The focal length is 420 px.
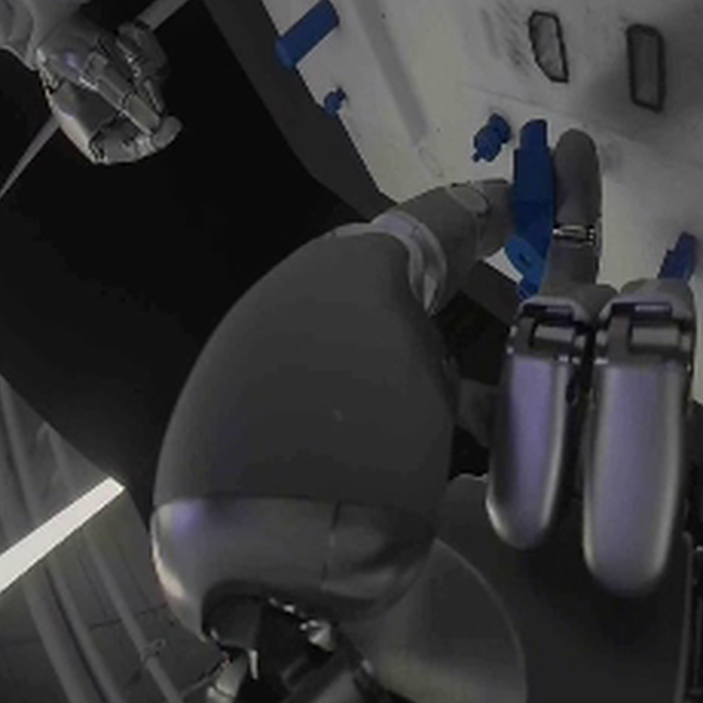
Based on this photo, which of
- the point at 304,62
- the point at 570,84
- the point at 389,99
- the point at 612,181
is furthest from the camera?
the point at 304,62

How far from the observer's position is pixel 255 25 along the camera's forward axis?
0.403 metres

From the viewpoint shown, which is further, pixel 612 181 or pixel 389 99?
pixel 389 99

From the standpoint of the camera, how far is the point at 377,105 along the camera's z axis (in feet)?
0.776

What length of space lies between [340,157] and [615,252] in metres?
0.368

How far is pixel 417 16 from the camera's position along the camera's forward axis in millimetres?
165

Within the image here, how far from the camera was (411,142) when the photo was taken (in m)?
0.236

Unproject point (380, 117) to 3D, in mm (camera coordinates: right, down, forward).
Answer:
(14, -116, 244)

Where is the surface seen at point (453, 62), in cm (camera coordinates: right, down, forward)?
(4.3, -10.6, 16.7)

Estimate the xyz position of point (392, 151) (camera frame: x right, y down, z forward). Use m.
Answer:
(0.028, -0.121, 0.301)

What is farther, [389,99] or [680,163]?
[389,99]

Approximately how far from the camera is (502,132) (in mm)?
167

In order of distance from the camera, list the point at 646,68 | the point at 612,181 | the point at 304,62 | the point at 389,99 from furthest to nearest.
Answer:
the point at 304,62
the point at 389,99
the point at 612,181
the point at 646,68

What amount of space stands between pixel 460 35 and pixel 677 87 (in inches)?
3.51

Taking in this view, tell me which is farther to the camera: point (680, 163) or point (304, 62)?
point (304, 62)

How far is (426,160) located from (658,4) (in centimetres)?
20.5

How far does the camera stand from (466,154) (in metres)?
0.217

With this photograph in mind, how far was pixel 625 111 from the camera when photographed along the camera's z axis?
9.7cm

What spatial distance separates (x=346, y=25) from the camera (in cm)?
20.0

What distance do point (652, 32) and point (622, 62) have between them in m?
0.015

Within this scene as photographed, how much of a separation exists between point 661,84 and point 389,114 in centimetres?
17.5

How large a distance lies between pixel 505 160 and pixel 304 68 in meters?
0.192

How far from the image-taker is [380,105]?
23.4 cm
